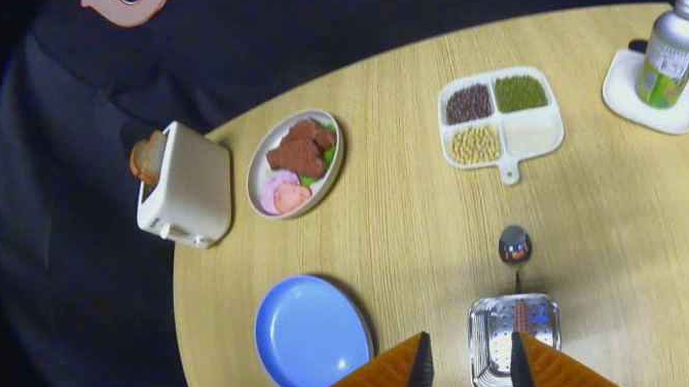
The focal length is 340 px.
distance from camera to the round blue plate seen at [311, 335]?
(A) 257 mm
(B) 720 mm
(C) 430 mm
Answer:
C
How far from the camera would you say point [666, 4] is?
(A) 576 mm
(B) 1093 mm
(C) 160 mm
(D) 303 mm
Answer:
D
Which is closer to the camera if you compare the metal spoon seen at [515, 245] and point [474, 73]?
(A) the metal spoon seen at [515, 245]
(B) point [474, 73]
Answer:
A
Distance from camera to point [564, 23] minus distance to point [558, 197]: what is it?
(A) 93 mm
(B) 57 mm
Answer:
A
In the actual world, point [474, 73] is how far from the metal spoon seen at [515, 245]?
(A) 181 mm
(B) 319 mm
(C) 103 mm
Answer:
B
Is it more than 990 mm from the camera to point [237, 162]?
(A) No
(B) Yes
Answer:
A
